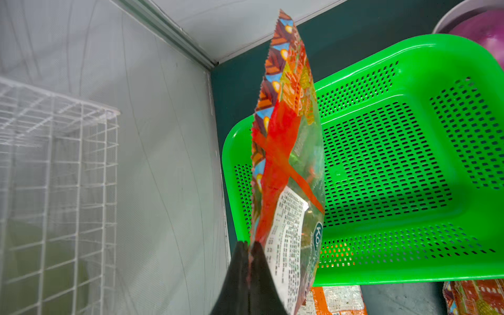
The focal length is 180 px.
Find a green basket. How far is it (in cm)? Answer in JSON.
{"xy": [412, 107], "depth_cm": 29.6}
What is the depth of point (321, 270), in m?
0.284
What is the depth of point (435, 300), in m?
0.263
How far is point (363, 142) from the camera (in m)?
0.323
